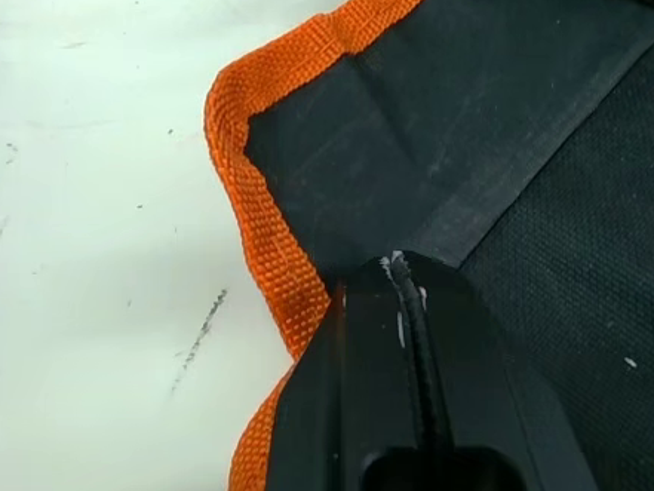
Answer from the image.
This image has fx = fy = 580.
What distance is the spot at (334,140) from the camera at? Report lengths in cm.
Somewhere near 11.3 centimetres.
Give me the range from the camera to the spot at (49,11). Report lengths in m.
I'd say 0.132 metres.
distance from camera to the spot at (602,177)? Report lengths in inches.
About 4.1 inches from the camera.
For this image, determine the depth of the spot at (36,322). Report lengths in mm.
99 millimetres or so.
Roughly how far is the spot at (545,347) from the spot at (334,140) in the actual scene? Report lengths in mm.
Approximately 54 millimetres.
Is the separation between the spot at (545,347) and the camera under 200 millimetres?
Yes.
